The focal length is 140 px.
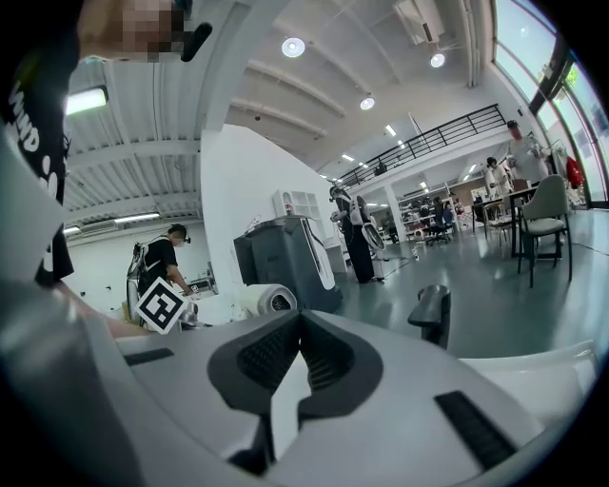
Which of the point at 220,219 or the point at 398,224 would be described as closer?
the point at 220,219

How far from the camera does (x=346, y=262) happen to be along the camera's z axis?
339.3 cm

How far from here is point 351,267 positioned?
3.133 metres

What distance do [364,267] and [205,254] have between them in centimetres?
405.4

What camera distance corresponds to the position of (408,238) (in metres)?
4.660

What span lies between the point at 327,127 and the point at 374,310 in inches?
306.53

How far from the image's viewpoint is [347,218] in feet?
6.716

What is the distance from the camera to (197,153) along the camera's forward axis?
1.586 metres

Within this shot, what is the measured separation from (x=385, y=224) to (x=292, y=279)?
20.714ft

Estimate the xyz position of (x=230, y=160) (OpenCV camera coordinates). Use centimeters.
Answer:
(-132.7, -143.7, 226.5)

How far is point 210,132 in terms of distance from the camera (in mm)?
1298

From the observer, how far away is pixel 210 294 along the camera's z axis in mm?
1332

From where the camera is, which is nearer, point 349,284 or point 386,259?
point 349,284

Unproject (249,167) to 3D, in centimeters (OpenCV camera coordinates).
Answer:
(-103.8, -137.3, 251.0)

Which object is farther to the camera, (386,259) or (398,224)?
(398,224)

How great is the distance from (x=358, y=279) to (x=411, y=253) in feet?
5.869

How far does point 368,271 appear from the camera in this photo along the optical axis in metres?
1.989

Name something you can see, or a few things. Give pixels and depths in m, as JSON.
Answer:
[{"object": "dryer", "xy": [266, 299], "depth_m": 0.218}]
